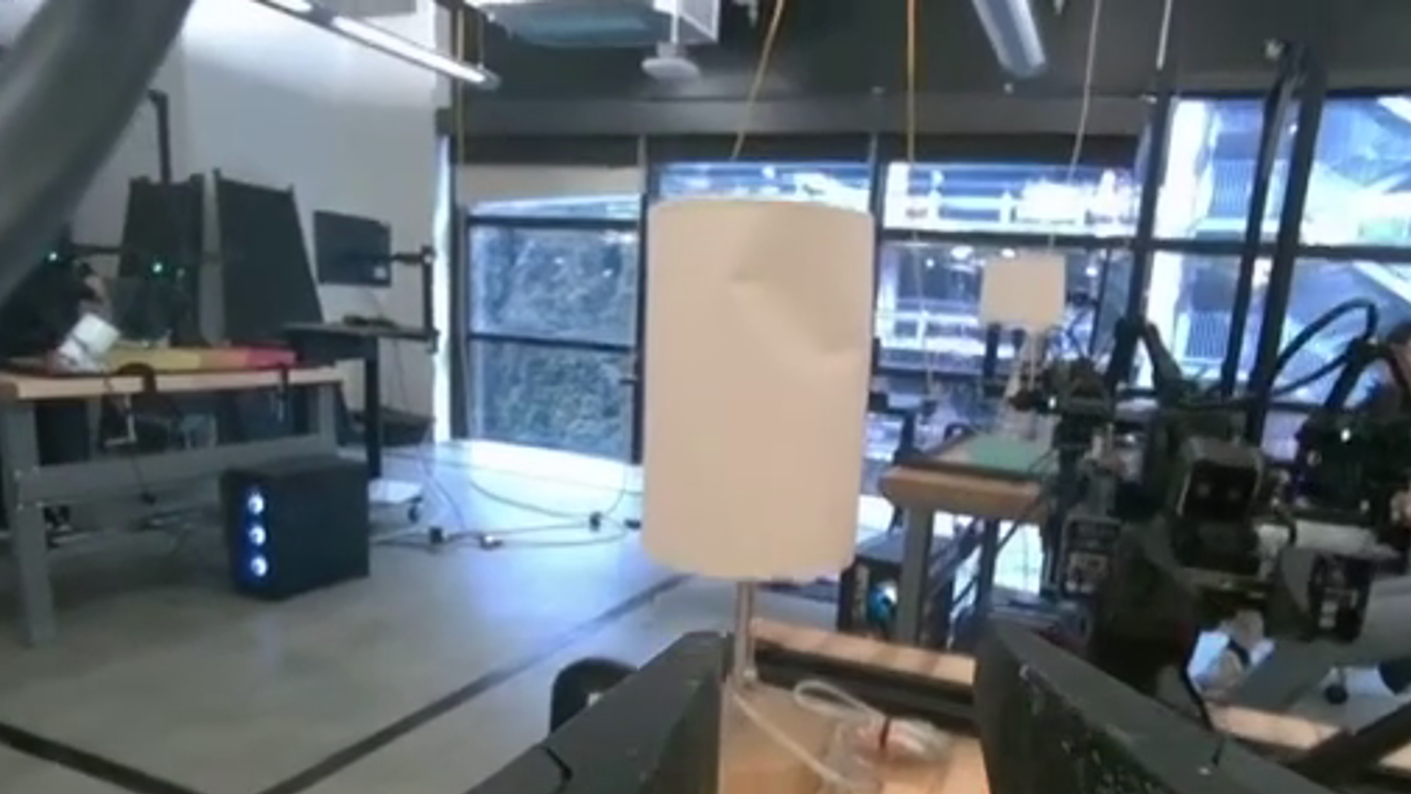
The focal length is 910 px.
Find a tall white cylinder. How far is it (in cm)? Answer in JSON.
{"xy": [761, 280], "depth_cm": 57.3}
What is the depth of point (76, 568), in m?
3.688
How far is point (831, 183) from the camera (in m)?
4.909
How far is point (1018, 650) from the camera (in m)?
0.097
